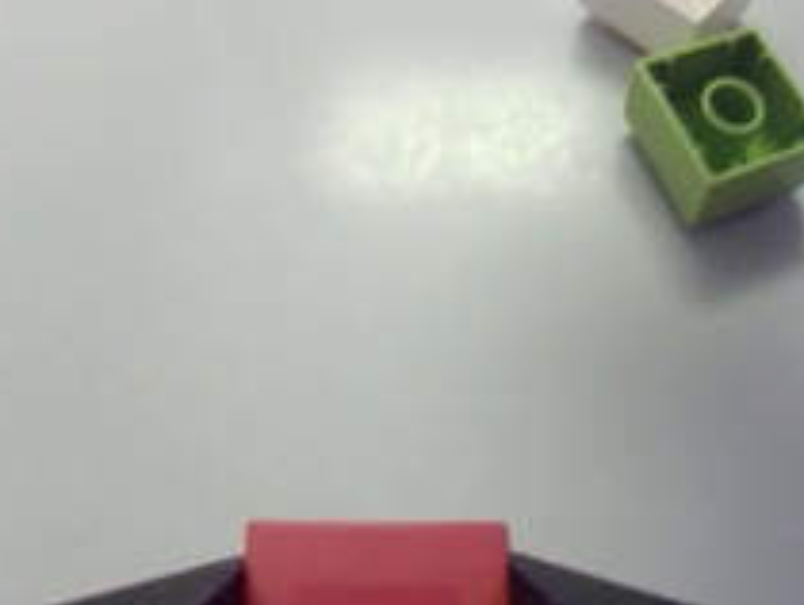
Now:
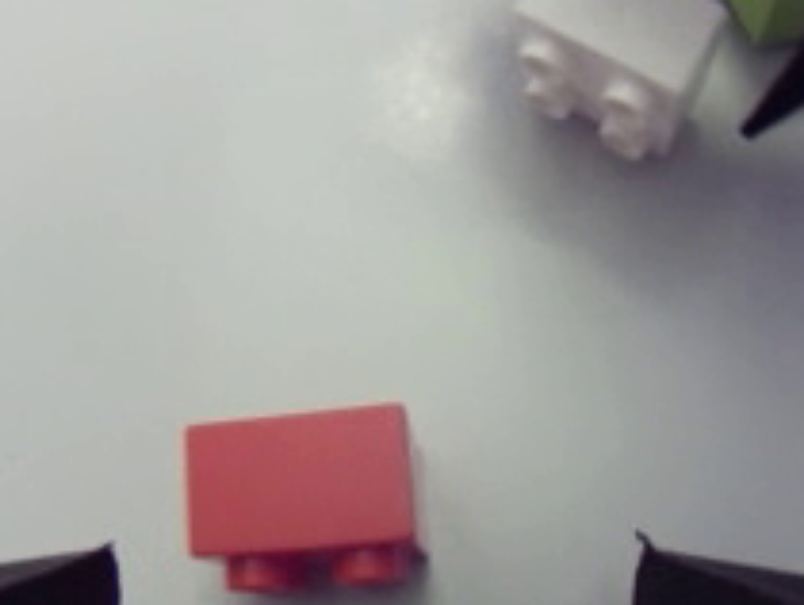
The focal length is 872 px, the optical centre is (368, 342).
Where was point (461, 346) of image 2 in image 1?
hidden
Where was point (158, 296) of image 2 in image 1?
[120, 533]
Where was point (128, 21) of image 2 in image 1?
[60, 233]
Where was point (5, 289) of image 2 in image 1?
out of view
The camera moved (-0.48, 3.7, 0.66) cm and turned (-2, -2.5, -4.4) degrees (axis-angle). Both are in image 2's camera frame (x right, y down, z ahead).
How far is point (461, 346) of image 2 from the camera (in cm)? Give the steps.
In image 1: hidden, so can't triangulate
Depth ~ 15.2 cm
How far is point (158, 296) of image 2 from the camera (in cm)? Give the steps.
In image 1: (120, 533)
Lens distortion: too large to triangulate
Depth ~ 16.2 cm
